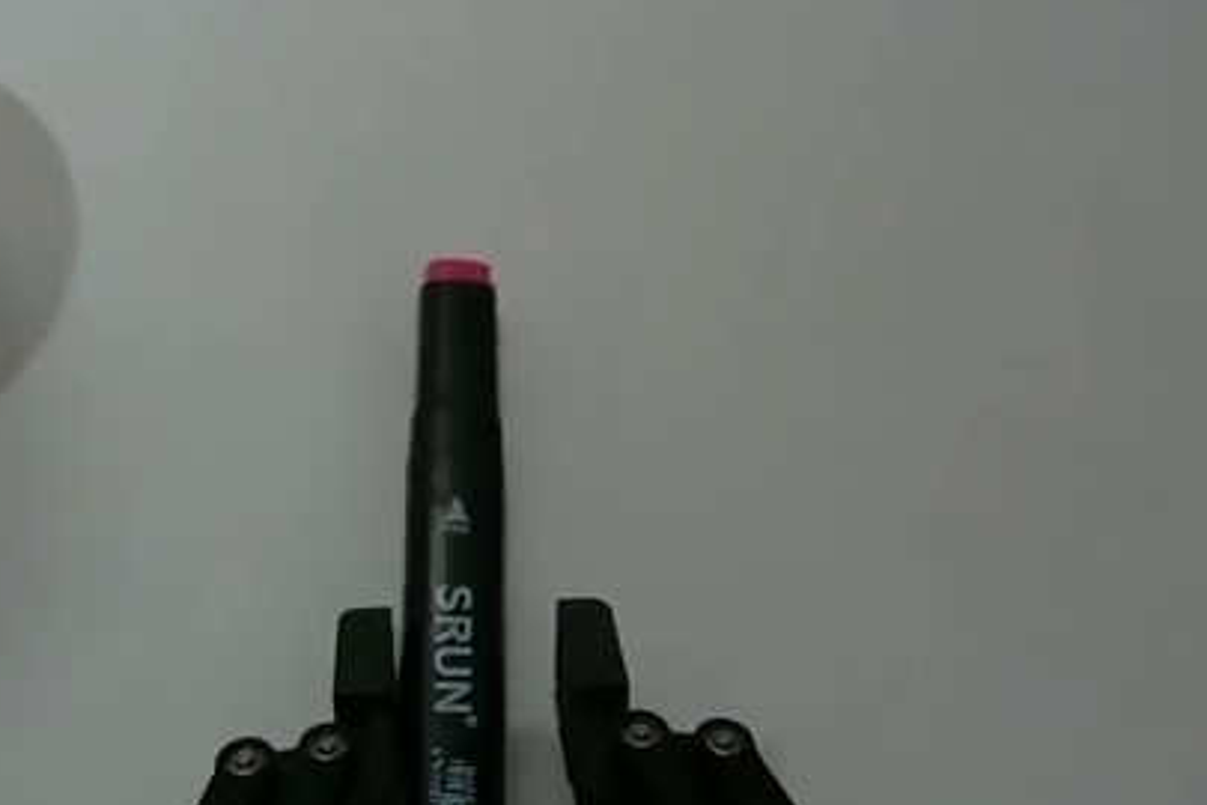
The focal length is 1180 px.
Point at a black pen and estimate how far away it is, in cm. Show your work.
Position in the image: (454, 481)
Edge pixels: (403, 579), (502, 579)
Span in pixels = 502 - 403 = 99 px
Physical span ≈ 1.4 cm
Depth = focal length × physical span / span in pixels = 1180 × 1.4 / 99 = 16.7 cm
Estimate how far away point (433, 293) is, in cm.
19.1
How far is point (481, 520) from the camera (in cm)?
17.5
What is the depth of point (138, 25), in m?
0.260
